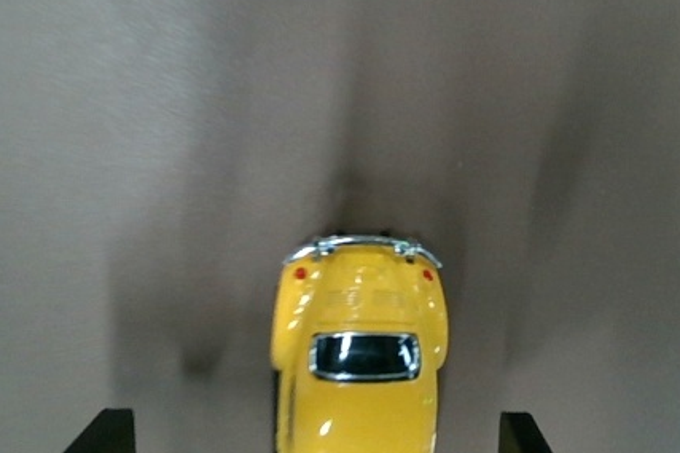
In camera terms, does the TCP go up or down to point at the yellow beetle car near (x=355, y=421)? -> up
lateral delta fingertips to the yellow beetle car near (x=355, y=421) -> right 10 mm
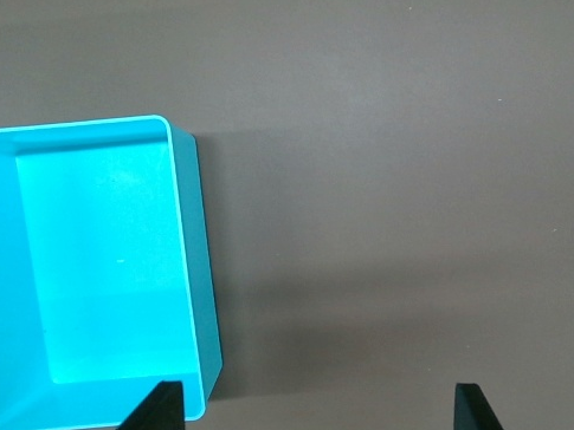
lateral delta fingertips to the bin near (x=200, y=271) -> left 124 mm
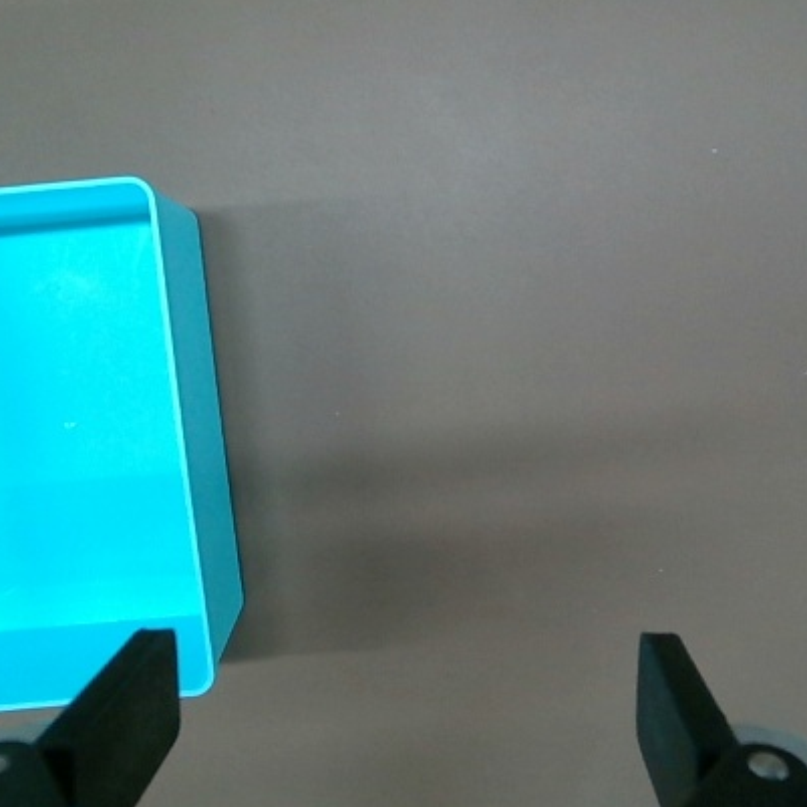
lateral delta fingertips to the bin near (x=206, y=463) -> left 125 mm
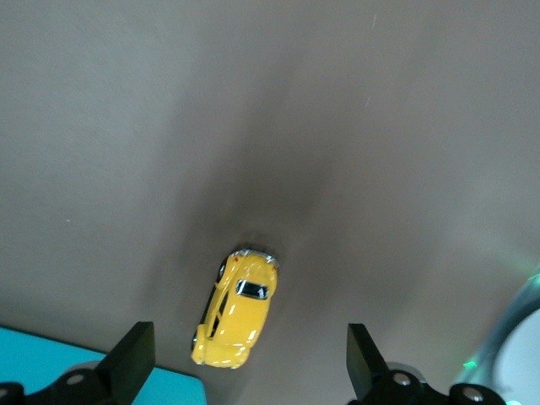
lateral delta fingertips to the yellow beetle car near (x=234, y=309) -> left 17 mm
